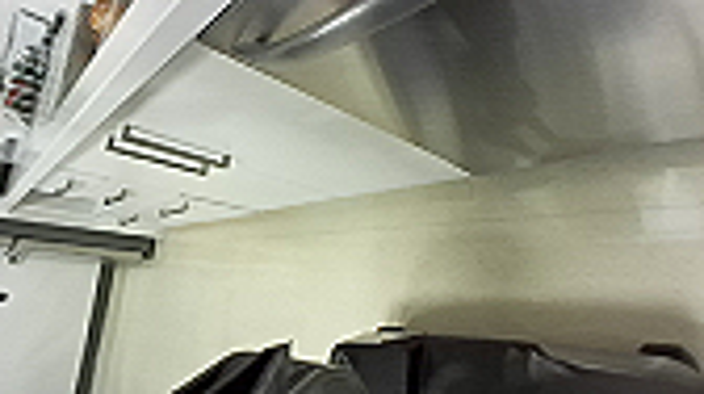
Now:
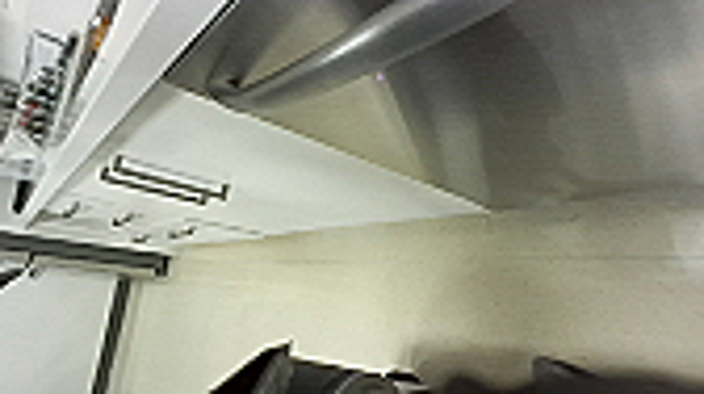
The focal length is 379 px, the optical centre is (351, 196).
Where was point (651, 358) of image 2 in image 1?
[612, 297]
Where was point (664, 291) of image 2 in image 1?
[623, 239]
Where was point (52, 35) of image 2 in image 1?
[38, 14]
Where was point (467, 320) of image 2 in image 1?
[452, 278]
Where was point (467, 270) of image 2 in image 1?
[451, 233]
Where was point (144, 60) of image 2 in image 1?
[191, 18]
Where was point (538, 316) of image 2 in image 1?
[515, 269]
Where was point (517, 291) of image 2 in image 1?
[497, 248]
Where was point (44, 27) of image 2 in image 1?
[29, 6]
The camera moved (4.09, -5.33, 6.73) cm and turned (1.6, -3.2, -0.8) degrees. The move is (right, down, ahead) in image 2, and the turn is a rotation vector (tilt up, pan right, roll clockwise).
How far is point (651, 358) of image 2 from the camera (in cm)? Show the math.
Same point in image 1: (612, 297)
Lens distortion: small
With the camera's turn undone = (612, 297) rotated by (-1.6, 3.2, 0.8) degrees = (645, 317)
Shift in y = 317 - 358 = -41 px
Pixels from centre = 317 - 196 = 121 px
Depth = (focal length * move down - pixels from centre * move ahead) / shift = (379 * (-5.33) - 121 * 6.73) / (-41) = (-2020.07 - 814.33) / (-41) = -2834.4 / (-41) = 69.1 cm
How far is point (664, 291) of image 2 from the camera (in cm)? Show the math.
Same point in image 1: (623, 239)
Lens distortion: small
With the camera's turn undone = (623, 239) rotated by (-1.6, 3.2, 0.8) degrees = (657, 256)
Shift in y = 256 - 291 = -35 px
Pixels from centre = 256 - 196 = 60 px
Depth = (focal length * move down - pixels from centre * move ahead) / shift = (379 * (-5.33) - 60 * 6.73) / (-35) = (-2020.07 - 403.8) / (-35) = -2423.87 / (-35) = 69.3 cm
